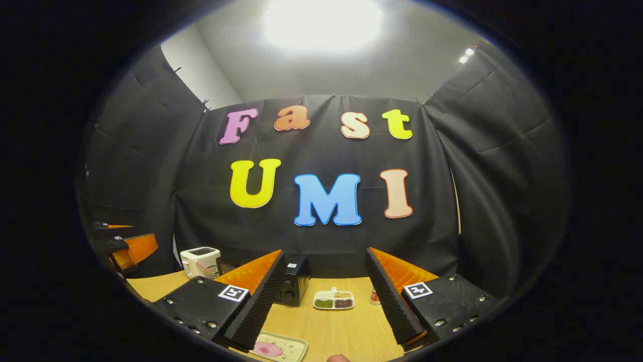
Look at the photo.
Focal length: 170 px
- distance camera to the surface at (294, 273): 18.0 in
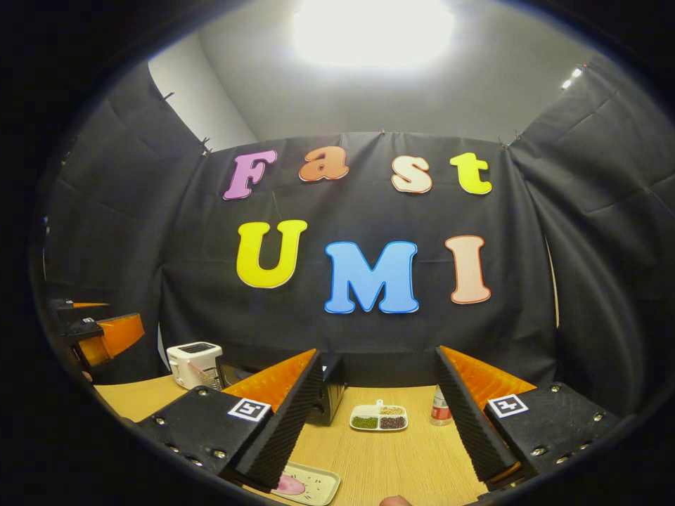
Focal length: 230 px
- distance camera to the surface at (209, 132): 72.4 in
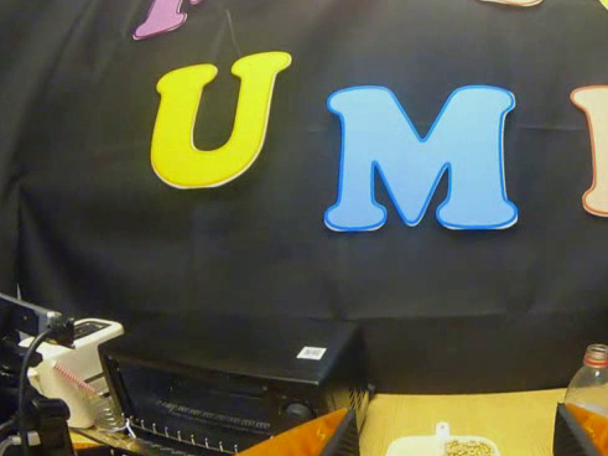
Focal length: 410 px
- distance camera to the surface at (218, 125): 31.4 in
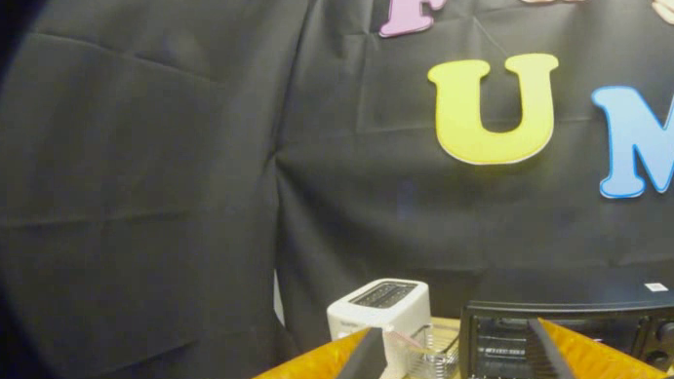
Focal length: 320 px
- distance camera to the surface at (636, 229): 17.7 in
